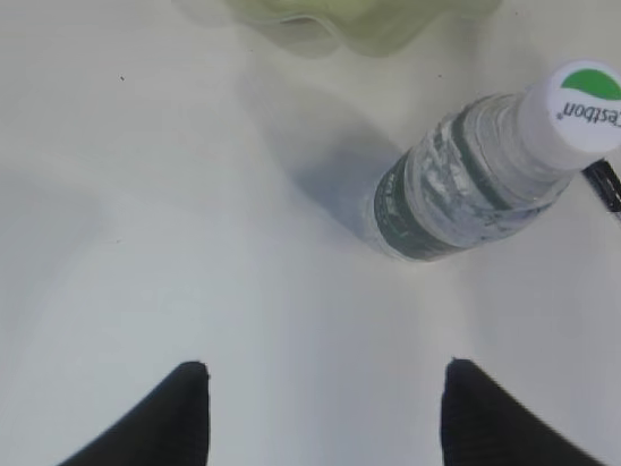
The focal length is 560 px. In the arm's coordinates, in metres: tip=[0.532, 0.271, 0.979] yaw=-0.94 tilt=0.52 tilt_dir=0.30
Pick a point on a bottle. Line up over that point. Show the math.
Bottle: at (499, 161)
Going straight down, the gripper lands at: (257, 352)
Error right in the picture ≈ 0.072 m
Error up in the picture ≈ 0.074 m
Picture right, in the arm's axes = (cos(yaw), sin(yaw)) = (cos(-0.94), sin(-0.94)) = (0.590, -0.808)
Picture up, in the arm's axes = (-sin(yaw), cos(yaw)) = (0.808, 0.590)
Move = error right · picture right + error up · picture up = 0.072 · (0.590, -0.808) + 0.074 · (0.808, 0.590) = (0.102, -0.015) m
Goal = tip + move = (0.532, 0.271) + (0.102, -0.015) = (0.634, 0.256) m
Length of the move = √(0.102² + (-0.015)²) = 0.103 m
Lined up before moving (within 0.02 m)? 0.103 ≥ 0.02, so no
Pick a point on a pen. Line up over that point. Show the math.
Pen: at (602, 176)
Going straight down, the gripper lands at: (257, 352)
Error right in the picture ≈ 0.217 m
Error up in the picture ≈ 0.110 m
Picture right, in the arm's axes = (cos(yaw), sin(yaw)) = (cos(-0.94), sin(-0.94)) = (0.590, -0.808)
Picture up, in the arm's axes = (-sin(yaw), cos(yaw)) = (0.808, 0.590)
Move = error right · picture right + error up · picture up = 0.217 · (0.590, -0.808) + 0.110 · (0.808, 0.590) = (0.217, -0.110) m
Goal = tip + move = (0.532, 0.271) + (0.217, -0.110) = (0.749, 0.161) m
Length of the move = √(0.217² + (-0.110)²) = 0.243 m
Lined up before moving (within 0.02 m)? 0.243 ≥ 0.02, so no
